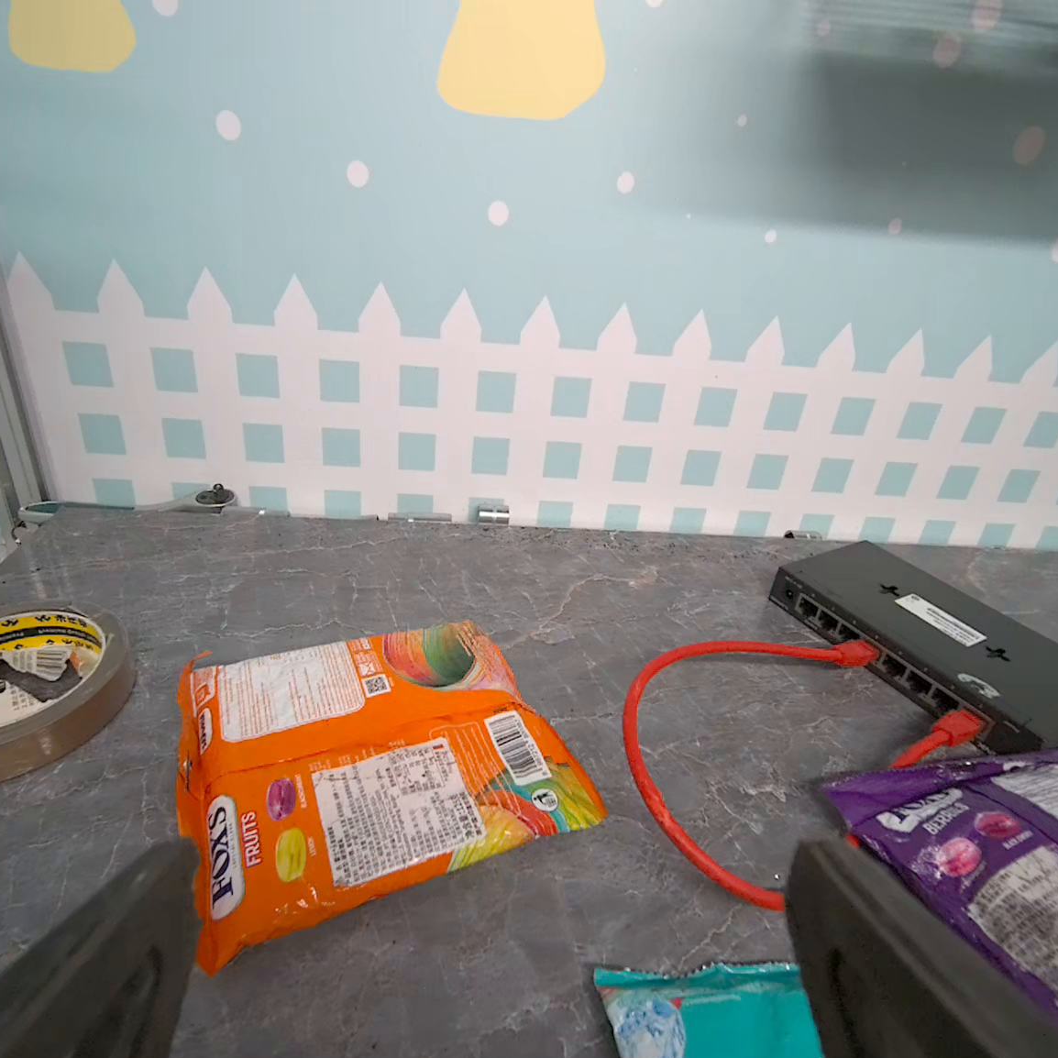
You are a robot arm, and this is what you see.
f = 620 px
To centre the teal candy bag at x=718, y=1033 in a zoomed-in view, which direction should the view window pan, left or right? -> Right
Scanning the photo from its right edge to its left, does the centre come after or before the fruit bag at x=369, y=762? -> Before
